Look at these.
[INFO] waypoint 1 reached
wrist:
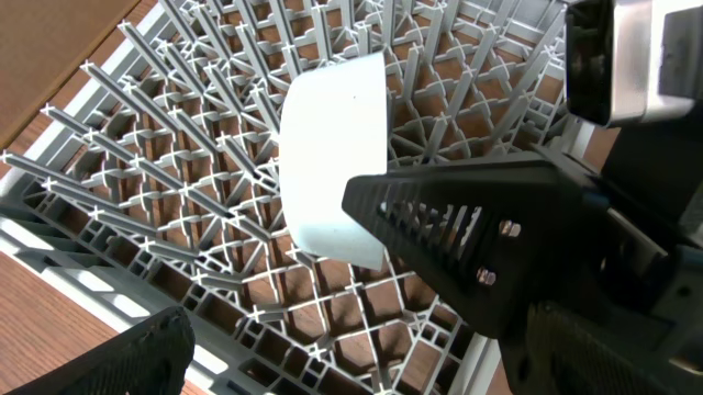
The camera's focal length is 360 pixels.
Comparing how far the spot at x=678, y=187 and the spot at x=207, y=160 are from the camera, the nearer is the spot at x=678, y=187.
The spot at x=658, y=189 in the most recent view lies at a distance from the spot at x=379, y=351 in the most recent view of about 11 inches.
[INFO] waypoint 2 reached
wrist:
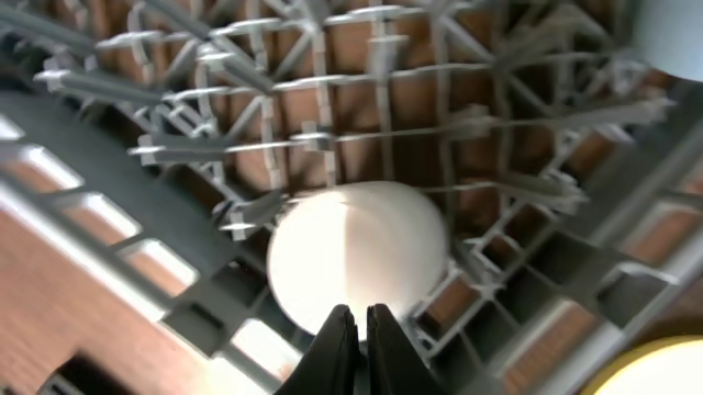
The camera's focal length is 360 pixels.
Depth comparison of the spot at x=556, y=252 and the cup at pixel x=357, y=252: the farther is the spot at x=556, y=252.
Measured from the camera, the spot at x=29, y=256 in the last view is 11 inches away.
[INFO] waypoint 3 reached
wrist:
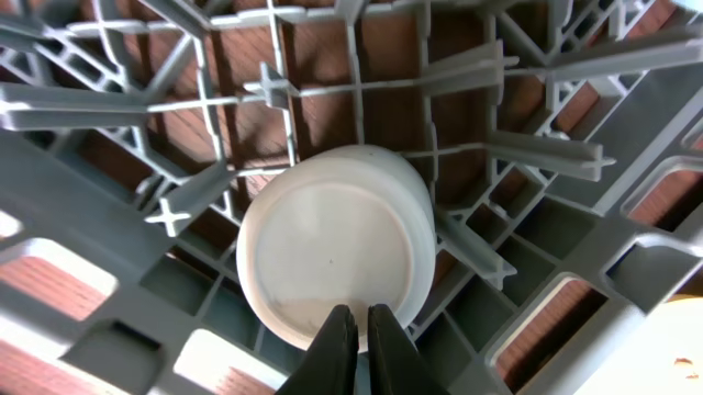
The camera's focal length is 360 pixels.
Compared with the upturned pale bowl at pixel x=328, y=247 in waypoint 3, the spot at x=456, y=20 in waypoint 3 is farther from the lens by 4 inches.
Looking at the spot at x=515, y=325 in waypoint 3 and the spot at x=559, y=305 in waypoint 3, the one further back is the spot at x=559, y=305 in waypoint 3.
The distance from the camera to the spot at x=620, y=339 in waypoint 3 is 5 inches.
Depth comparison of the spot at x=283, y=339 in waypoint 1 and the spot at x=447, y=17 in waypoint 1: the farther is the spot at x=447, y=17 in waypoint 1.
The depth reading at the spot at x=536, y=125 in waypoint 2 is 9 inches.
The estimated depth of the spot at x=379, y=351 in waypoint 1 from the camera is 13 inches.
